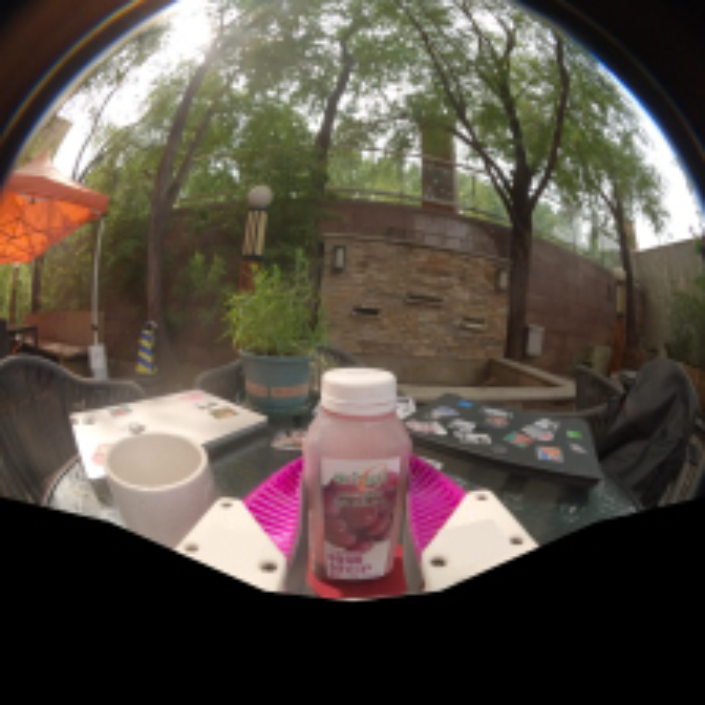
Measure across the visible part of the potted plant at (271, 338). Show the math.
True size ≈ 16.7 cm
Edges: (238, 348), (323, 323)
Size in pixels = √((323 − 238)² + (348 − 323)²) = 89 px
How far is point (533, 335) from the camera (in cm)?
338.0
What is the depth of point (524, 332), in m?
3.39
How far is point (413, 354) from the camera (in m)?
3.19
